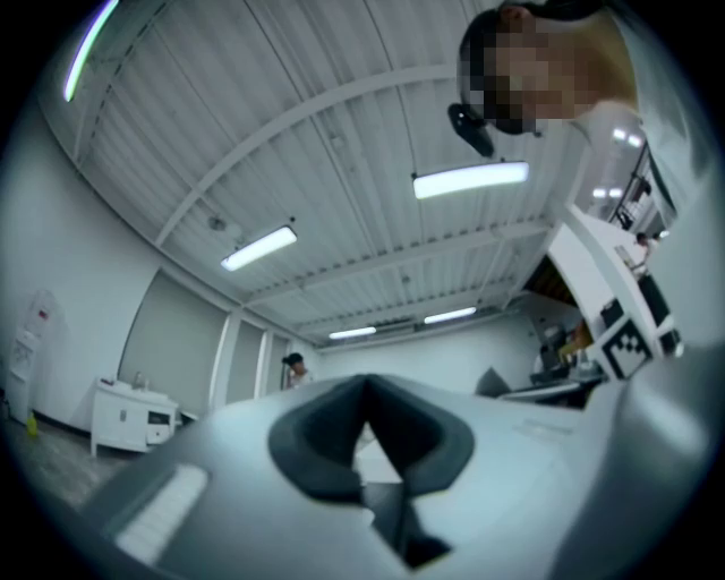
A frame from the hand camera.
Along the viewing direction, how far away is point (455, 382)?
about 366.2 centimetres
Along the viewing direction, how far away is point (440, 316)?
about 348.0 centimetres
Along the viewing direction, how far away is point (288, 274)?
about 264.4 centimetres
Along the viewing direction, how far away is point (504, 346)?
about 356.8 centimetres
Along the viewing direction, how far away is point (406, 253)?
about 223.9 centimetres
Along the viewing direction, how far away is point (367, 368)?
about 461.0 centimetres
